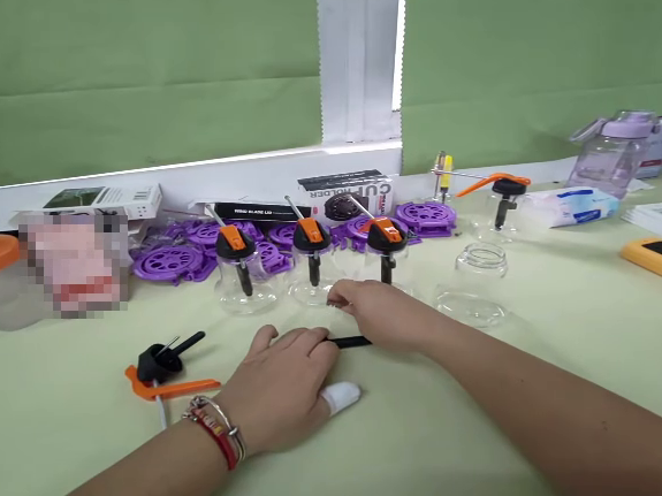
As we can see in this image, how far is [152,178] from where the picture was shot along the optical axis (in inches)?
21.66

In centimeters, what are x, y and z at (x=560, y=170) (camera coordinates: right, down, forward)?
(49.7, -22.6, 81.9)

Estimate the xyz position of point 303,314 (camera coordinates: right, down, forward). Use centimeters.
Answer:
(-3.4, 10.3, 45.4)

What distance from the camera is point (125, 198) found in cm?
50.1

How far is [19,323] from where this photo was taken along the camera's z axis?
0.44m

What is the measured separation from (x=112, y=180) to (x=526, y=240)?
0.64 m

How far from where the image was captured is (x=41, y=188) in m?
0.52

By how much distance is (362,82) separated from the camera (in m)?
0.60

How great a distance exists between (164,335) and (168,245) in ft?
0.63

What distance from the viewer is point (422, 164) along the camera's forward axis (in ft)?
2.20

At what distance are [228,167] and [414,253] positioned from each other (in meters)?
0.35

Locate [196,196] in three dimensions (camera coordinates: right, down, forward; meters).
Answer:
(-0.230, -0.116, 0.603)

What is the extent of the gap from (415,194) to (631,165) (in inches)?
14.67

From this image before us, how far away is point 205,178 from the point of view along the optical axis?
23.23 inches

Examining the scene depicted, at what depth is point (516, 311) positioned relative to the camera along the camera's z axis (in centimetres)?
44.8

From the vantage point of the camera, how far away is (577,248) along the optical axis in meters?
0.56

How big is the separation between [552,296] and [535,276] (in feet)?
0.15
